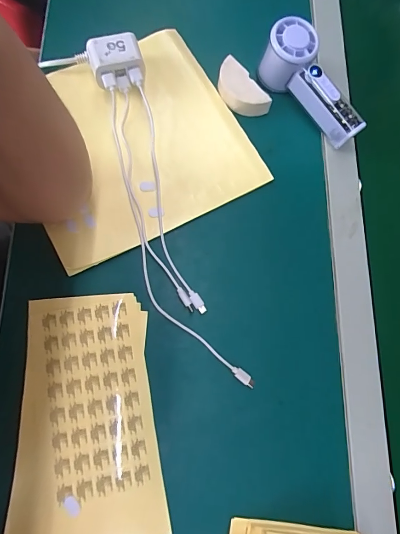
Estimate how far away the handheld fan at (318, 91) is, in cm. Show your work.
Edge pixels: (272, 26), (339, 148)
Physical span: about 16.9 cm
Span in pixels = sqrt((339 - 272)^2 + (148 - 26)^2) = 139 px
Focal length: about 330 px
Depth = focal length * physical span / span in pixels = 330 * 16.9 / 139 = 40.1 cm
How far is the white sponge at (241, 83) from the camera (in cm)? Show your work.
Edge pixels: (221, 63), (266, 114)
Physical span: about 8.3 cm
Span in pixels = sqrt((266 - 221)^2 + (114 - 63)^2) = 68 px
Depth = focal length * physical span / span in pixels = 330 * 8.3 / 68 = 40.3 cm
